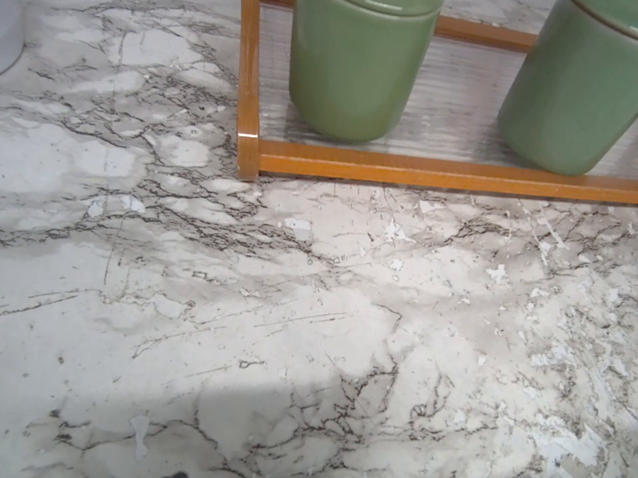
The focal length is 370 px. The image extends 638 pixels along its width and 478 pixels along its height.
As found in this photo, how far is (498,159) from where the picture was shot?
0.28m

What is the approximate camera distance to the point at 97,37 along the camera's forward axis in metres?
0.28

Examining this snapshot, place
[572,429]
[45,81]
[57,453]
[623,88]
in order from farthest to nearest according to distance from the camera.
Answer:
[45,81]
[623,88]
[572,429]
[57,453]

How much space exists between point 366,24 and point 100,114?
0.540ft

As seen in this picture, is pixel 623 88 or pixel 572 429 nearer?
pixel 572 429

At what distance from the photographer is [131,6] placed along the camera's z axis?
12.00 inches

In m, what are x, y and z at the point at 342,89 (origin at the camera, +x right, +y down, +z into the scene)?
(0.013, -0.072, 0.205)

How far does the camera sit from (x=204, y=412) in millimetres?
156

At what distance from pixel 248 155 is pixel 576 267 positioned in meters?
0.22

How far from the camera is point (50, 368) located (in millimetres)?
158

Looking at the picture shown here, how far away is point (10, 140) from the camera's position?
0.22 m

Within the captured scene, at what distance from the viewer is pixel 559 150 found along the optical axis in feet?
0.78

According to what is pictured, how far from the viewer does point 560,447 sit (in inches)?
6.62

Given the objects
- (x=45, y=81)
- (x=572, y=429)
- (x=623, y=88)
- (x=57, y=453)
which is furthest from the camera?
(x=45, y=81)

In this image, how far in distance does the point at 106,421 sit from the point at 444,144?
25.2 centimetres

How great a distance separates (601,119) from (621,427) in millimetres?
164

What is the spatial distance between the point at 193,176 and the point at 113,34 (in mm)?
132

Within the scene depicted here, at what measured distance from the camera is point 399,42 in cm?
18.9

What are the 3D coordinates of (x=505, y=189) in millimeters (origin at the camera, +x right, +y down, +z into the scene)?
(120, -29, 236)

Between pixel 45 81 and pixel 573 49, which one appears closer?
pixel 573 49

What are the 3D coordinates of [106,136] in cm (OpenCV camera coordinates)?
(-12.2, -5.4, 23.2)
